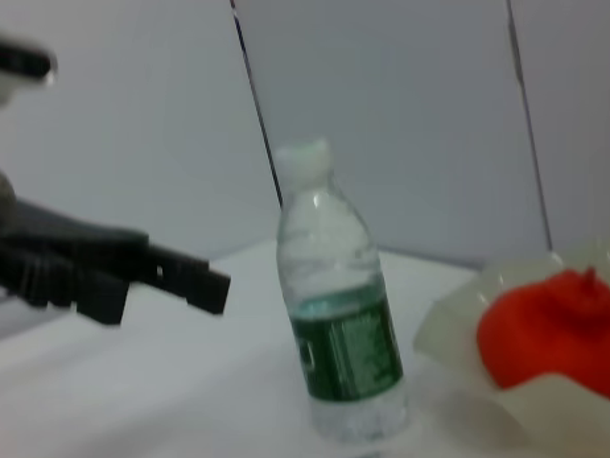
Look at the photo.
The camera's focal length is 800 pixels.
How much distance separates the camera from the bottle at (343, 316) (mm)?
Answer: 444
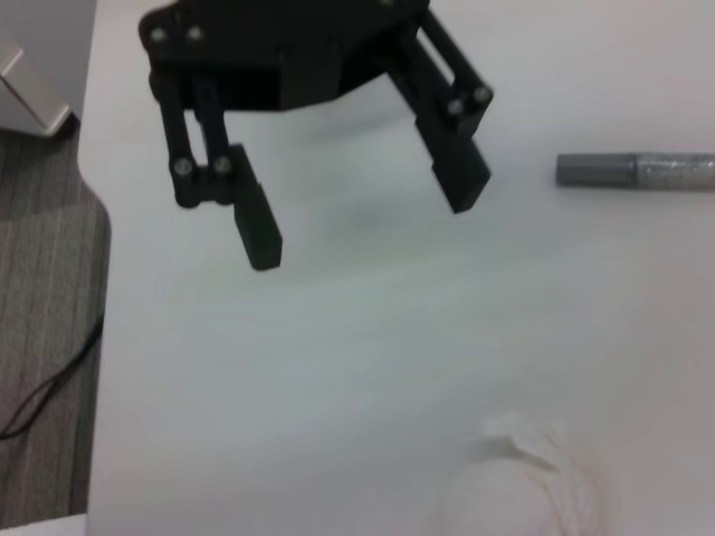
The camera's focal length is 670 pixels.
How much distance separates the camera from the grey glue stick at (637, 169) (mm)?
Answer: 286
